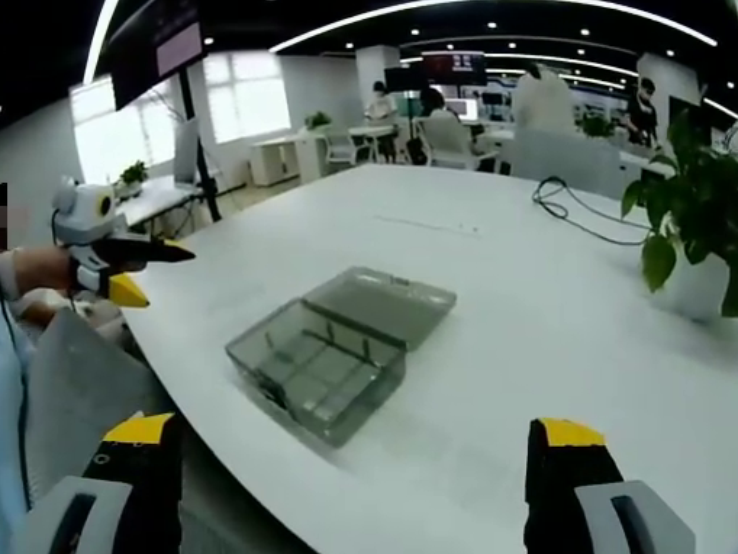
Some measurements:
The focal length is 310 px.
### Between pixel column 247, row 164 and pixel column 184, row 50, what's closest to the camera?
pixel column 184, row 50

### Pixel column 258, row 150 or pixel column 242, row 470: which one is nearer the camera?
pixel column 242, row 470

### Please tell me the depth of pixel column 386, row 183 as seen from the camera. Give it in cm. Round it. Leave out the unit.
103

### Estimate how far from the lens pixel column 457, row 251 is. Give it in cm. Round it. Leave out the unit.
55

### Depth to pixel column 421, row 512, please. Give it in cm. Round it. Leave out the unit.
18

